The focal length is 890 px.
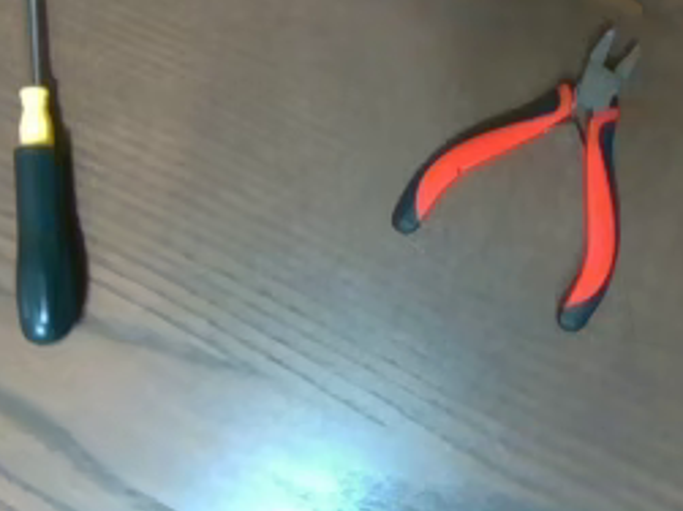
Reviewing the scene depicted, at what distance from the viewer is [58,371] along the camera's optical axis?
35.8cm

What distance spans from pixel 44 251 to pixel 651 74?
0.785 ft

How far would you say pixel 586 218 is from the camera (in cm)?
32.8

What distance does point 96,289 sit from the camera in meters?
0.355

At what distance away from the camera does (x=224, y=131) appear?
348 millimetres

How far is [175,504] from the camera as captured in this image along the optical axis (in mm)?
352

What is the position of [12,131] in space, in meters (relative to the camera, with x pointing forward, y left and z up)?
(0.359, 0.133, 0.050)

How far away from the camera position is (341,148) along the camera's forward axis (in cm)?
34.1

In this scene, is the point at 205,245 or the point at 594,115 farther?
the point at 205,245

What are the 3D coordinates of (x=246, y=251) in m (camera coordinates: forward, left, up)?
(0.347, 0.037, 0.002)

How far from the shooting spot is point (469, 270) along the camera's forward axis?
0.335 m

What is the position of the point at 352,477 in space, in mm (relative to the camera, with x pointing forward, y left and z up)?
(342, -4, -85)

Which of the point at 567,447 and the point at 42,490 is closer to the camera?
the point at 567,447

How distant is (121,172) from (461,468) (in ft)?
0.577

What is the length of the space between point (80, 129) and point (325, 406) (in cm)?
14.7

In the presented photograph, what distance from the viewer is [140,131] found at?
1.155ft

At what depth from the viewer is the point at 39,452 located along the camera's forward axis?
1.178 ft

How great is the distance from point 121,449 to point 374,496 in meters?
0.102

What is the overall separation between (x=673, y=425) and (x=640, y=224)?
0.248 feet

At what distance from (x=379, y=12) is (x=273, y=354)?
139 mm
